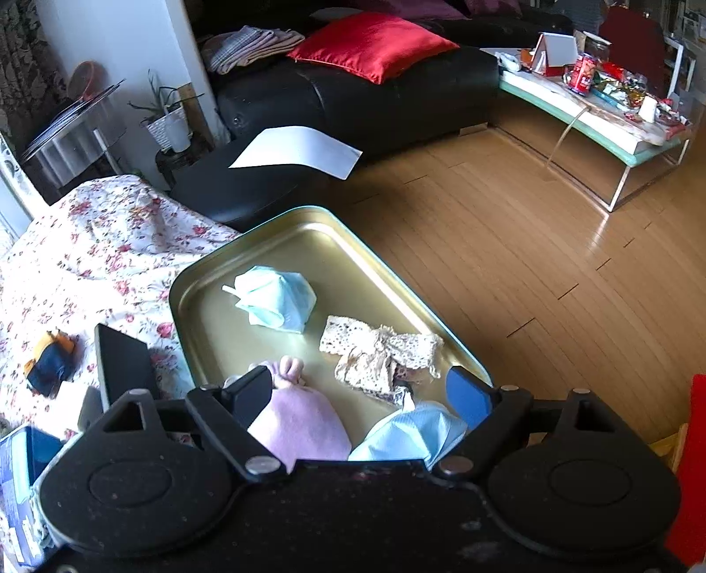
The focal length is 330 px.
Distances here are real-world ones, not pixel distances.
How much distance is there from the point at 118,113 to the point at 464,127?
1.15 meters

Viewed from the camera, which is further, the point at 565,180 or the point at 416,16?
the point at 416,16

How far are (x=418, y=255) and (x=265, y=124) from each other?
50.8cm

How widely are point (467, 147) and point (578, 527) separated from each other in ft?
3.94

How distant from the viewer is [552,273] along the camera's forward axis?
0.71 m

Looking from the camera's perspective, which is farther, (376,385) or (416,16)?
(416,16)

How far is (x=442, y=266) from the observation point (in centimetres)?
75.7

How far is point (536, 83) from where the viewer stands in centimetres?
82.8

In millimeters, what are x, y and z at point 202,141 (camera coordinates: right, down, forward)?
(-503, -478, 892)

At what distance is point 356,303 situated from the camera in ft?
0.99

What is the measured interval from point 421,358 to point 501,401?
5.85 inches

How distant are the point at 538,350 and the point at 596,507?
660 millimetres

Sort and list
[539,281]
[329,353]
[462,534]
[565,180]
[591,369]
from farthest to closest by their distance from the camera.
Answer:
[565,180], [539,281], [591,369], [329,353], [462,534]

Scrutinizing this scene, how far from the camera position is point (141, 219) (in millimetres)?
426

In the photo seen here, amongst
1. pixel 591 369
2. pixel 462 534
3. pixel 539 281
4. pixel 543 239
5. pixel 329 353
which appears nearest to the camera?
pixel 462 534

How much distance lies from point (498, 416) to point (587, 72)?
1111 millimetres

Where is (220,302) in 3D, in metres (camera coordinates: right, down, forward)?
(-0.141, 0.012, 0.314)

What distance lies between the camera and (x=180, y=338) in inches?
10.36

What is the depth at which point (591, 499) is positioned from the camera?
4.1cm

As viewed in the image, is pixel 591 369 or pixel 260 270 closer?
pixel 260 270

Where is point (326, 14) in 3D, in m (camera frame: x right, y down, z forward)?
(-0.175, -1.455, 1.271)

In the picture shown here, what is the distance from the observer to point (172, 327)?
30.4 cm

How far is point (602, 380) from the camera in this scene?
21.27 inches
